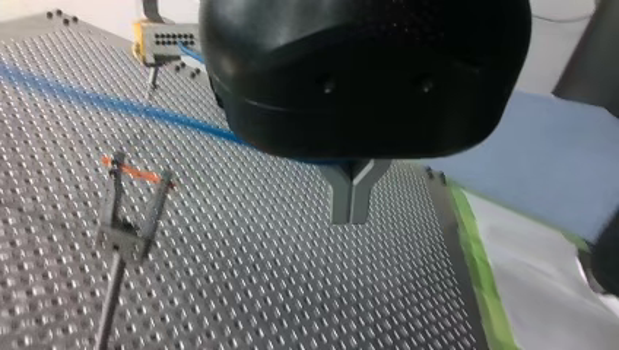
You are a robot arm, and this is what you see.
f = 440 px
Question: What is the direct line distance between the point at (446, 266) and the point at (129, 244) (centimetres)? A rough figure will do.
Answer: 48 centimetres

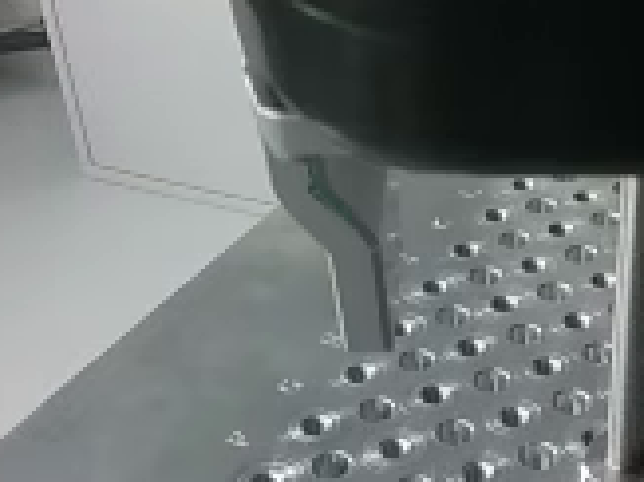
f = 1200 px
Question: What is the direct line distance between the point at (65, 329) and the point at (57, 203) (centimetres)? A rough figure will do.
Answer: 32 centimetres

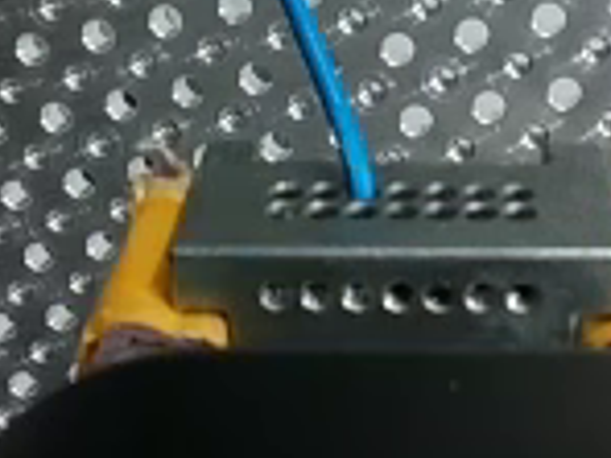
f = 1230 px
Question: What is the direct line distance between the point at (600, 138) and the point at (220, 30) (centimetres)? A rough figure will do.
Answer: 11 centimetres

